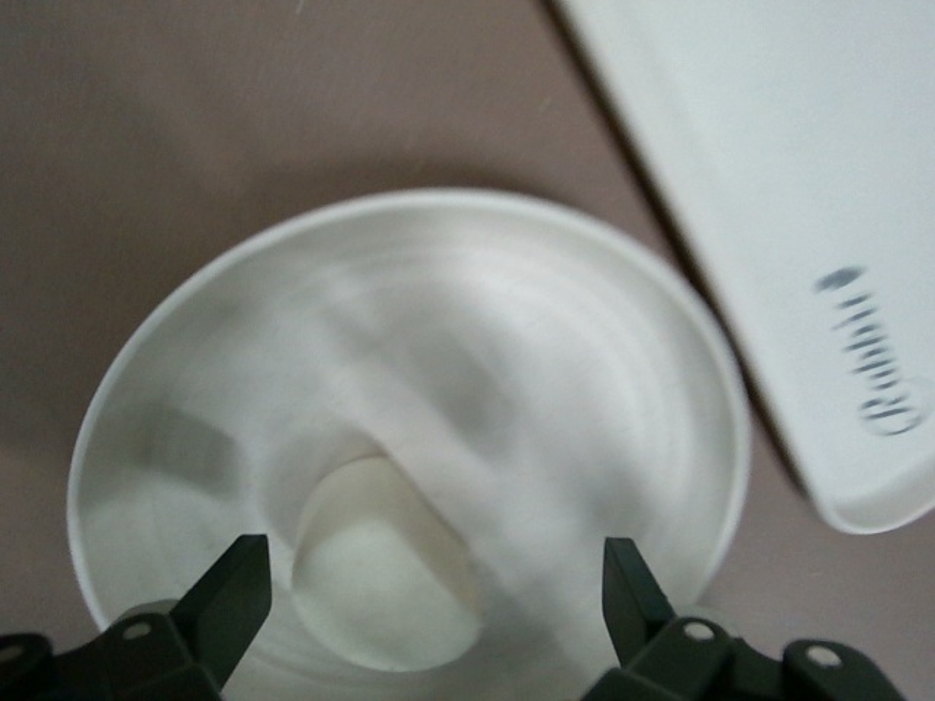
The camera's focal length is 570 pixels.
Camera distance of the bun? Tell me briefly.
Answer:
Maybe 0.157 m.
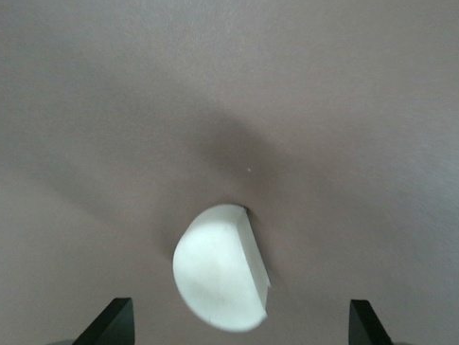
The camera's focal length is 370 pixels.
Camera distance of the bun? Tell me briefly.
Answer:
Maybe 0.188 m.
